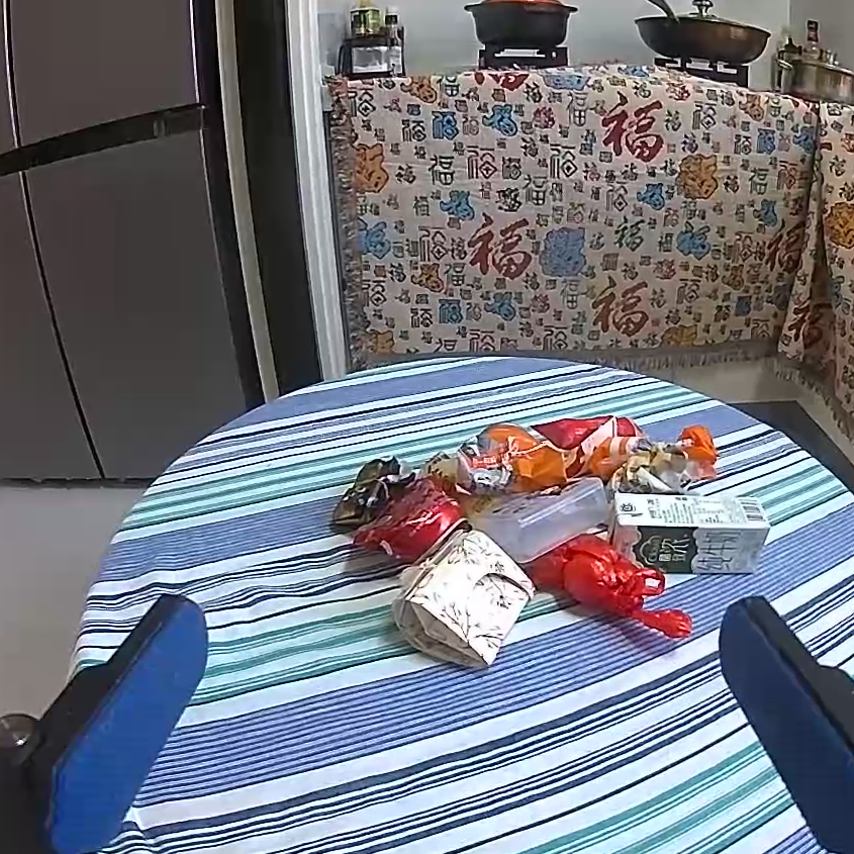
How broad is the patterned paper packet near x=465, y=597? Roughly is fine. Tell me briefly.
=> Just about 8 cm.
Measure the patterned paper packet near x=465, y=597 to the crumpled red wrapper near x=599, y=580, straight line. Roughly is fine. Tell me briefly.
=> My estimate is 9 cm.
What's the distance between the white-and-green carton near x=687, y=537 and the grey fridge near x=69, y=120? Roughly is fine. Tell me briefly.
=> Somewhere around 126 cm.
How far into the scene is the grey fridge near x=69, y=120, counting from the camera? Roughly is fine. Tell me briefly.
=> It's roughly 95 cm from the lens.
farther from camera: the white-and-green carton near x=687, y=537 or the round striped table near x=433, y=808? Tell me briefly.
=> The white-and-green carton is the more distant one.
